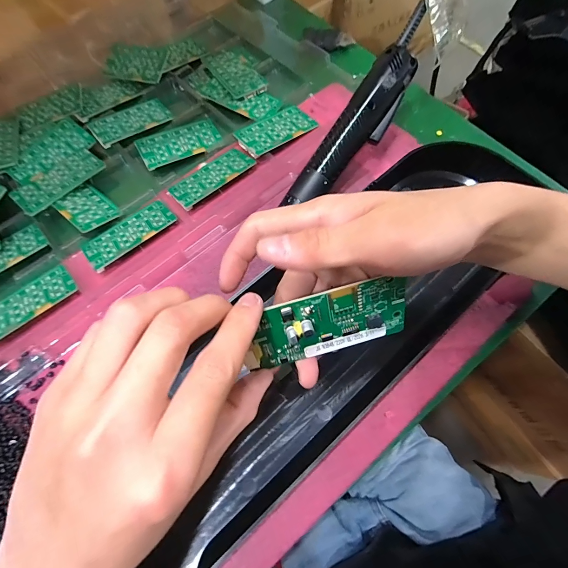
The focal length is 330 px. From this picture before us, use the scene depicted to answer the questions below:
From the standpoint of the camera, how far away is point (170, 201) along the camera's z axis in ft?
1.169

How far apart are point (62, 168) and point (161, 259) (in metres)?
0.166

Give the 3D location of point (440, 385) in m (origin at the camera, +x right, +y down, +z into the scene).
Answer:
(0.135, 0.087, 0.281)

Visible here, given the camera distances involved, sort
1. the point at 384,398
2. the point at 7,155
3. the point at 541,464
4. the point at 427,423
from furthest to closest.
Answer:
the point at 427,423, the point at 541,464, the point at 7,155, the point at 384,398

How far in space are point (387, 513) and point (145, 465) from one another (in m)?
0.390

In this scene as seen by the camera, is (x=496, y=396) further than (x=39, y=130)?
Yes

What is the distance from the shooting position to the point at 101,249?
331 millimetres

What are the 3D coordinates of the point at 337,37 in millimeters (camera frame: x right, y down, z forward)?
(73, -337, 448)

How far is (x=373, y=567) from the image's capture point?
354 millimetres

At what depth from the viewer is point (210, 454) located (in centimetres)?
15.9

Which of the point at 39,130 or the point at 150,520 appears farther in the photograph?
the point at 39,130

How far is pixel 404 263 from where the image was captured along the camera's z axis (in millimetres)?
144

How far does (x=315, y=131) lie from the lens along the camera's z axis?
0.390 metres

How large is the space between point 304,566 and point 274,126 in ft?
1.707

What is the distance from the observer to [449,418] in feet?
3.466

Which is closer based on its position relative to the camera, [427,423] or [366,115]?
[366,115]

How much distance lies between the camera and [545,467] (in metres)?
0.720

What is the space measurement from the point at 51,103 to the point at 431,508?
0.660m

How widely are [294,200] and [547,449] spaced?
0.761 m

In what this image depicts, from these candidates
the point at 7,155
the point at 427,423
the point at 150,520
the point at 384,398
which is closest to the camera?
the point at 150,520

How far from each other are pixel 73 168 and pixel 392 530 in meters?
0.553

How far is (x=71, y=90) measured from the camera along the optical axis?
410mm

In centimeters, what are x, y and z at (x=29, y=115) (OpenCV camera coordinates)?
(-31.9, -21.1, 41.1)
